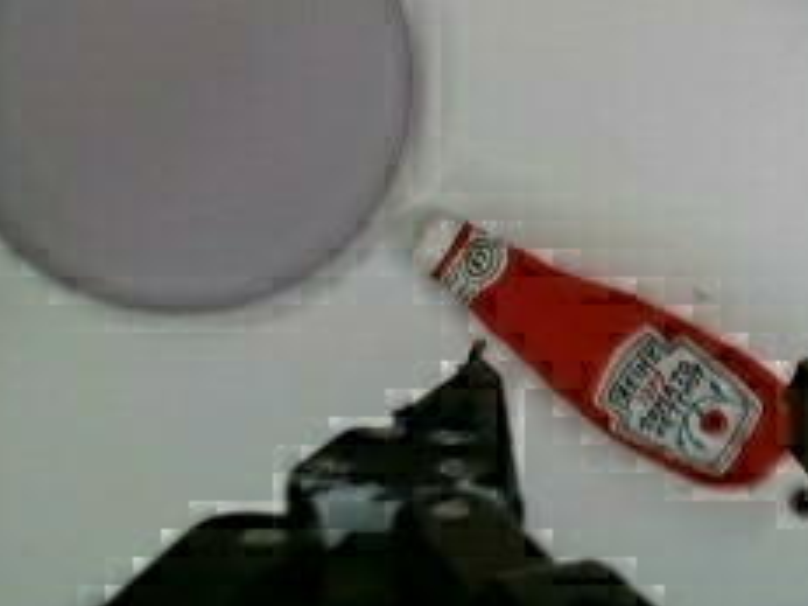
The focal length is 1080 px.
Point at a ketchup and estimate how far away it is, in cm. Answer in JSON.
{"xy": [603, 355], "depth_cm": 53.2}
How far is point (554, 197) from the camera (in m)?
0.562
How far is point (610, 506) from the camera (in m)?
0.560
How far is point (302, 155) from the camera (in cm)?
55.1
